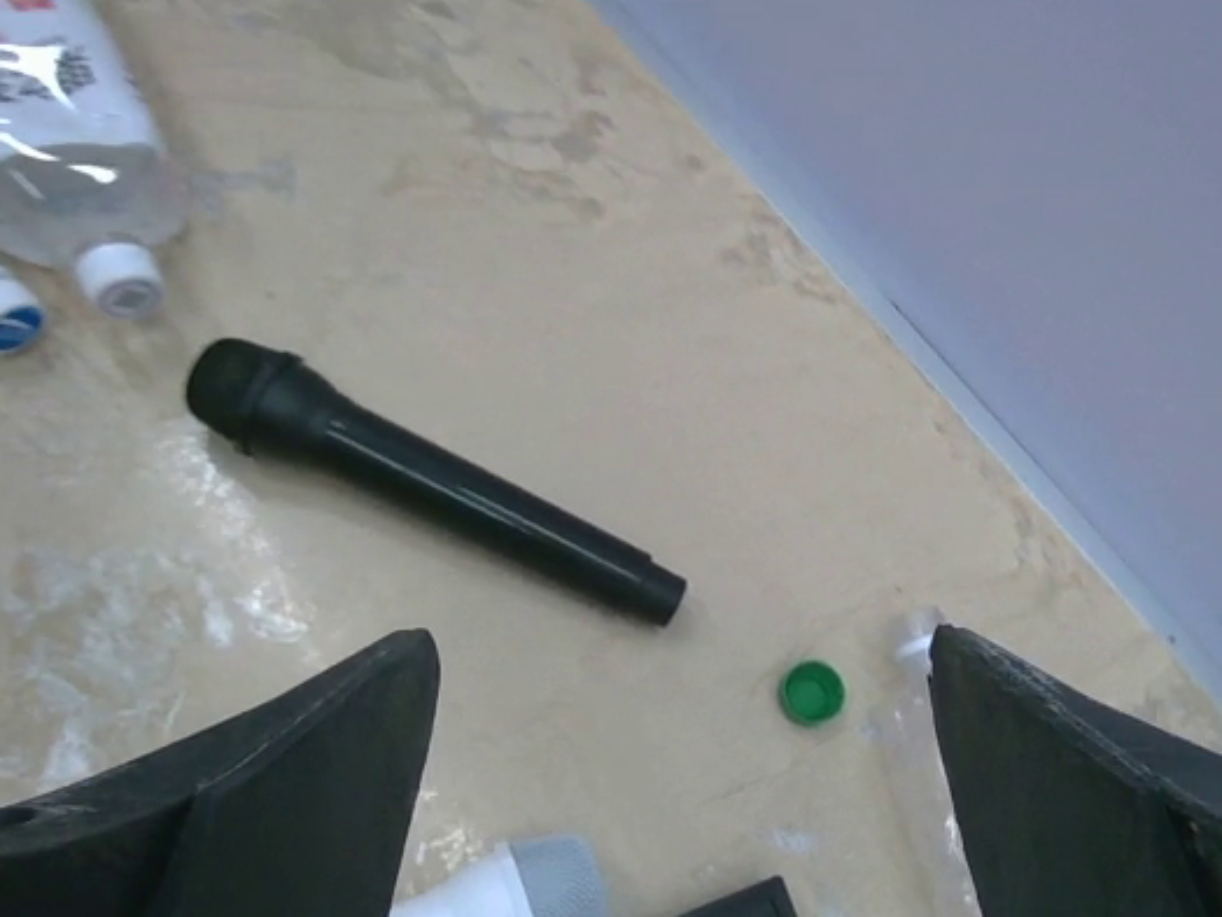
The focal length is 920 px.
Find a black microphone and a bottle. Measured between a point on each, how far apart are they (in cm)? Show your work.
Black microphone: at (255, 395), depth ≈ 37.9 cm
Bottle: at (52, 152), depth ≈ 37.2 cm
Offset across the image ≈ 12.8 cm
Depth offset = 37.9 − 37.2 = 0.7 cm
Straight-line distance = √(offset across the image² + depth offset²) = √(12.8² + 0.7²) = 12.8 cm
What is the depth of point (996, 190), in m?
0.483
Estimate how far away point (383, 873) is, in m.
0.124
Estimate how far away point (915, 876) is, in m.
0.423
